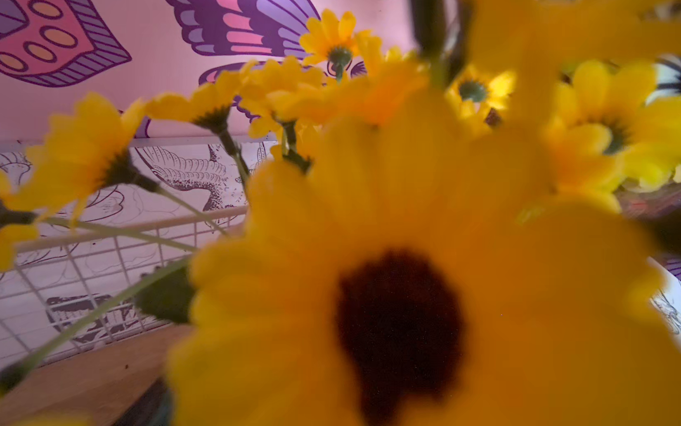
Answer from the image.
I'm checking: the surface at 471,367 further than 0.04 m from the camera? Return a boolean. true
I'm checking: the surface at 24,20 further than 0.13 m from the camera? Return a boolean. true
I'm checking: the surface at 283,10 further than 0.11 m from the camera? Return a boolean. true
